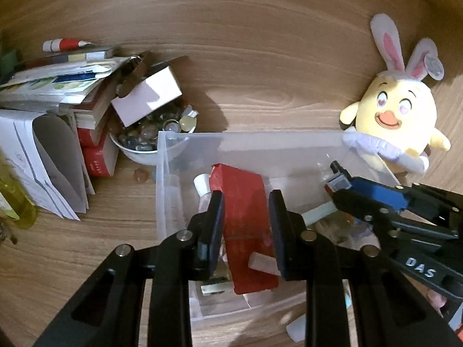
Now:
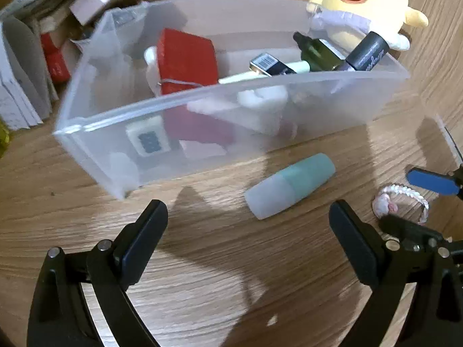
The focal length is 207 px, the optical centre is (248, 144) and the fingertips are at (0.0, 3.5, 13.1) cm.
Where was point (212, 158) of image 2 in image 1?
[262, 299]
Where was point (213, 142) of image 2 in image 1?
[265, 289]
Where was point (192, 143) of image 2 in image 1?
[251, 293]
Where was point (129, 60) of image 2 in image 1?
[177, 181]
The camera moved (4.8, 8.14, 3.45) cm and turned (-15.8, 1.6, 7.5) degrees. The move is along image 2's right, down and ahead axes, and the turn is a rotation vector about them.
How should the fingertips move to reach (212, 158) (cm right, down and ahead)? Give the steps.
Match in image 1: (262, 299)
Lens distortion: too large to triangulate
Depth by eye ≈ 13.7 cm
Right of the camera = (x - centre x) × depth / focal length = (212 - 248) × 13.7 / 207 = -2.4 cm
Down from the camera = (y - centre y) × depth / focal length = (158 - 144) × 13.7 / 207 = 0.9 cm
Offset = (right, down, depth) - fingertips = (-2.4, 0.9, 13.7) - (0.0, 3.5, 13.1) = (-2.4, -2.6, 0.6) cm
Would the fingertips close on that exact spot? no
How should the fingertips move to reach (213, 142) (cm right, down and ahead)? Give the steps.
Match in image 1: (265, 289)
Lens distortion: too large to triangulate
Depth by eye ≈ 12.1 cm
Right of the camera = (x - centre x) × depth / focal length = (213 - 248) × 12.1 / 207 = -2.0 cm
Down from the camera = (y - centre y) × depth / focal length = (142 - 144) × 12.1 / 207 = -0.1 cm
Offset = (right, down, depth) - fingertips = (-2.0, -0.1, 12.1) - (0.0, 3.5, 13.1) = (-2.0, -3.6, -1.0) cm
Would the fingertips close on that exact spot? no
